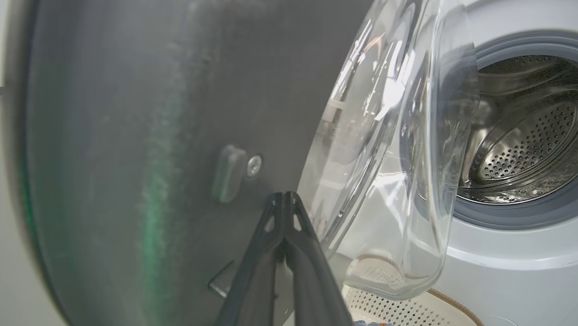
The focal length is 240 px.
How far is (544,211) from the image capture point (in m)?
0.39

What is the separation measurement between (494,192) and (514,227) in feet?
0.22

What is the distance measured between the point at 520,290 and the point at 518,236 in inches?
4.52

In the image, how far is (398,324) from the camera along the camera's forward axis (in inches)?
21.14

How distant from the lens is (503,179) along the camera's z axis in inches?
16.99

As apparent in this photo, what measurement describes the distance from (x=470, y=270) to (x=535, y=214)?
158mm

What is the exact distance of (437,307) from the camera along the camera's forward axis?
1.667ft

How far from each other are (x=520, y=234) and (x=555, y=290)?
4.89 inches

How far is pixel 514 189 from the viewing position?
16.58 inches

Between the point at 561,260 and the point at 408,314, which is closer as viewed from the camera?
the point at 561,260

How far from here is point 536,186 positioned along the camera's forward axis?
403 millimetres

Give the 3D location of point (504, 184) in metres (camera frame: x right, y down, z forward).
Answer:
(0.392, 0.039, 0.431)

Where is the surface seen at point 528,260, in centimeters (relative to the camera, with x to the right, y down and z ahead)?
(43.2, 17.6, 42.3)

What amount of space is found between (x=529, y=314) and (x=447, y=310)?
0.15 m

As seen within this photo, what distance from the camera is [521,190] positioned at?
415 mm

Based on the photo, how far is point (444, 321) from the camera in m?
0.50

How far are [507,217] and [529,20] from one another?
0.32 metres

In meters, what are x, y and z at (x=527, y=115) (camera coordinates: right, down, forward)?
(0.401, -0.080, 0.390)

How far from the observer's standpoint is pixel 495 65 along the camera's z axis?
0.36 metres
